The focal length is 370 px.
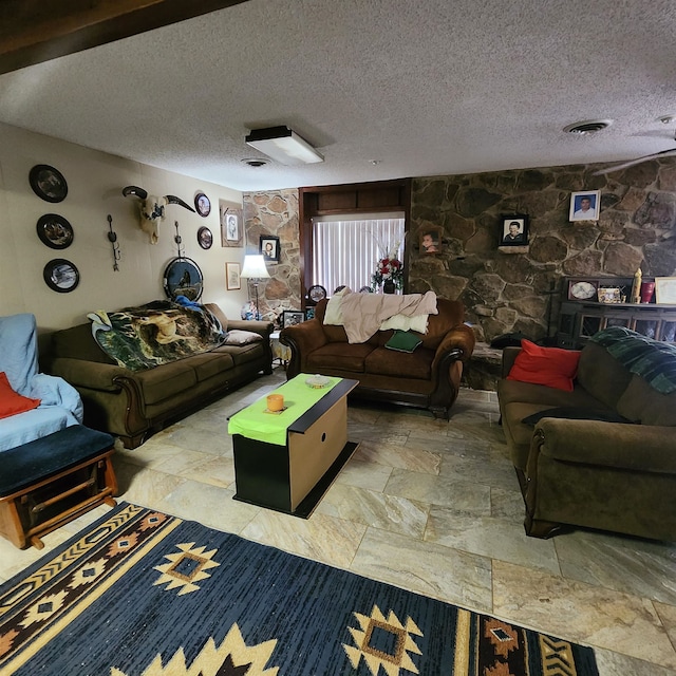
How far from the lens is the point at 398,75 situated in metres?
2.04

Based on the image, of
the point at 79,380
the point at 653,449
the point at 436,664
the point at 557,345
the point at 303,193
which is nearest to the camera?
the point at 436,664

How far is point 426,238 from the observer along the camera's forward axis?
466 centimetres

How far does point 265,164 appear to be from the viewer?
3867mm

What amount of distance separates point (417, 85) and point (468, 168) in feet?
7.45

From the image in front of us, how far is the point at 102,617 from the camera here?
1.50m

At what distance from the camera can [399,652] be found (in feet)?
4.48

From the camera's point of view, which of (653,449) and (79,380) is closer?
(653,449)

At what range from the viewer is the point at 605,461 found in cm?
171

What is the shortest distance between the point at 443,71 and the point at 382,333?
2.48m

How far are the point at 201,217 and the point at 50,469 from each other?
360 cm

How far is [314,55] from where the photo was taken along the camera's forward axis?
1844mm

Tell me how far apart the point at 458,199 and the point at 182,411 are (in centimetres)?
389

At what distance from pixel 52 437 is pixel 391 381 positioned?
8.41 feet

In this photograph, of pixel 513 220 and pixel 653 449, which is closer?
pixel 653 449

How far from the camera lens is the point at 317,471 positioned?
2.36 metres

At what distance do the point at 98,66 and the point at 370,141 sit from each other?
6.51 ft

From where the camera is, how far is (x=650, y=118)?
2.66 meters

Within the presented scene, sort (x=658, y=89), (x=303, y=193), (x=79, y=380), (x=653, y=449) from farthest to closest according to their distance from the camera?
(x=303, y=193)
(x=79, y=380)
(x=658, y=89)
(x=653, y=449)

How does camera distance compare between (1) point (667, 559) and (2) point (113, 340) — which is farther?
(2) point (113, 340)

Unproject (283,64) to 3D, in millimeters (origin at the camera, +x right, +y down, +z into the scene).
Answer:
(-283, -1420, 1925)

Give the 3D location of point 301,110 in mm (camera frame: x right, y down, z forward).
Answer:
(-247, -1542, 2506)

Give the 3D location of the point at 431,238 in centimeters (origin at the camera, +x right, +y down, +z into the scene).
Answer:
(117, -125, 464)
